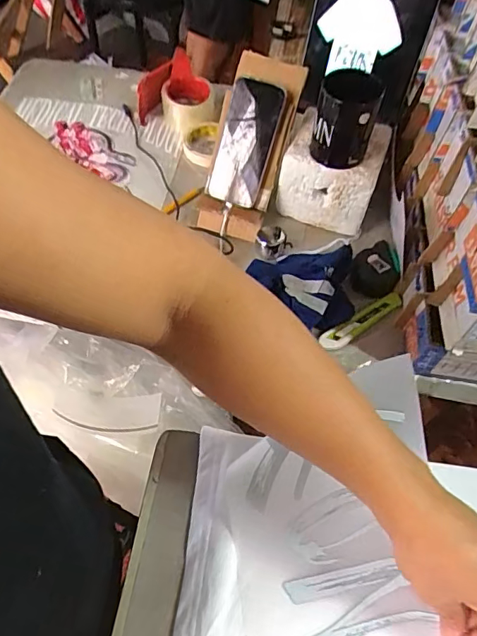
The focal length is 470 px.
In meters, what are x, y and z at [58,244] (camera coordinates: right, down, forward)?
(-0.084, -0.033, 0.227)

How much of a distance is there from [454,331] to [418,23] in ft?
1.49

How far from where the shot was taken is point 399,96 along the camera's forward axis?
850mm

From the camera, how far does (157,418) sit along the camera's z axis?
2.614ft

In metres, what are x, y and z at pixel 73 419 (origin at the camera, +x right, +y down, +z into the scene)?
(-0.275, 0.172, 0.773)

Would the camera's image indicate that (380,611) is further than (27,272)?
Yes

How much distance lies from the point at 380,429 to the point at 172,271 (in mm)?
177

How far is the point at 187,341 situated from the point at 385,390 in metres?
0.20

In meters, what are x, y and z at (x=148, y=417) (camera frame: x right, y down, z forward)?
(-0.155, 0.174, 0.799)

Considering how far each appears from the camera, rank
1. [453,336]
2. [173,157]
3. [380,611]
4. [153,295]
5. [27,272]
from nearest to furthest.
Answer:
1. [27,272]
2. [153,295]
3. [380,611]
4. [453,336]
5. [173,157]

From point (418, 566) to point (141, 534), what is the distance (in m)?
0.24

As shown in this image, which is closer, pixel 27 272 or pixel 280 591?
pixel 27 272

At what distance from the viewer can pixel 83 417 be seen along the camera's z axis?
2.562 ft

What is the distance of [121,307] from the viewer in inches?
10.46

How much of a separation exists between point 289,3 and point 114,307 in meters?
1.28

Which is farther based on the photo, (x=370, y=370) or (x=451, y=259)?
(x=451, y=259)

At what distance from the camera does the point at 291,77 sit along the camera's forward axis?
29.38 inches

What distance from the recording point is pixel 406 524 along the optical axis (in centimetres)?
30.9

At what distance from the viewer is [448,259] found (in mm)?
620

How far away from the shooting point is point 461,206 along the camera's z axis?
1.807 ft

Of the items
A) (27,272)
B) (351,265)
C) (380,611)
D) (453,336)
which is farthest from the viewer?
(351,265)

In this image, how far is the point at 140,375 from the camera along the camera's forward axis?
2.737ft

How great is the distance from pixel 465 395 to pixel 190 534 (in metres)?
0.46
